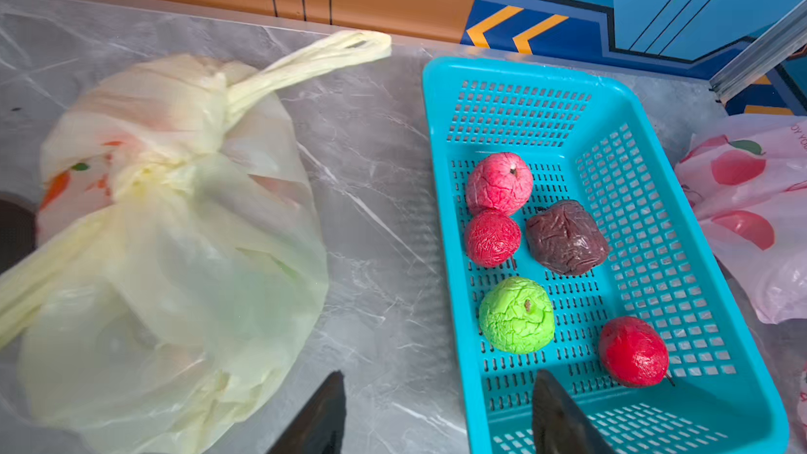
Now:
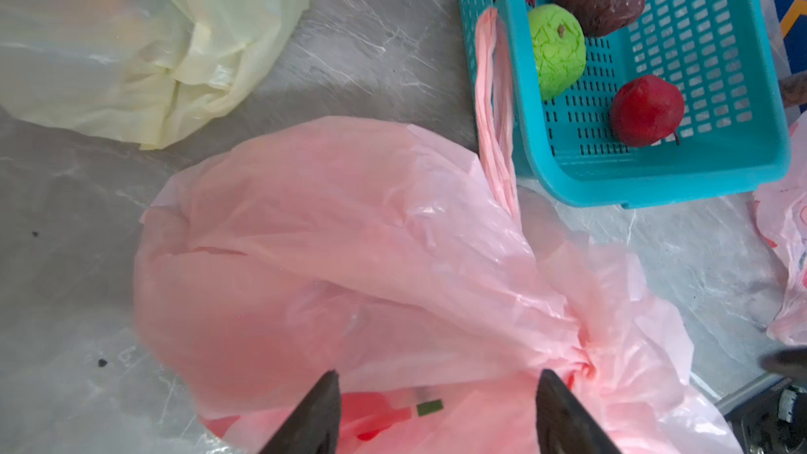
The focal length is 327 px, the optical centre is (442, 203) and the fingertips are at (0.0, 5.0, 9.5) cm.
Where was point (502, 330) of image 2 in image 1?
out of view
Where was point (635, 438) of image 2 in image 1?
out of view
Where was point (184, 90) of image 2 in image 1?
[218, 407]
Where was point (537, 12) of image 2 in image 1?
[504, 292]
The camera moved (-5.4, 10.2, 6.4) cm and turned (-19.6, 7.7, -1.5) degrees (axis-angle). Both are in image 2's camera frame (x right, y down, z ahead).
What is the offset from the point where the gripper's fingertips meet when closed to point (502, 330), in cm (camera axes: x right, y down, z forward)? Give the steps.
In image 1: out of view, so can't triangulate
Estimated depth ≈ 11.5 cm
Right of the camera ≈ 2.1 cm
Down from the camera ≈ 4.2 cm
From the fingertips = (right, down, depth) − fingertips = (2.1, 4.2, 11.5) − (0.0, 5.0, 9.5) = (2.1, -0.8, 2.0) cm
Between the fingers? no
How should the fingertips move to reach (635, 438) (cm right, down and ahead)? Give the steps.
In image 1: out of view, so can't triangulate
Estimated depth ≈ 11.3 cm
Right of the camera ≈ 6.7 cm
Down from the camera ≈ 7.6 cm
From the fingertips = (right, down, depth) − fingertips = (6.7, 7.6, 11.3) − (0.0, 5.0, 9.5) = (6.7, 2.6, 1.8) cm
Between the fingers? no
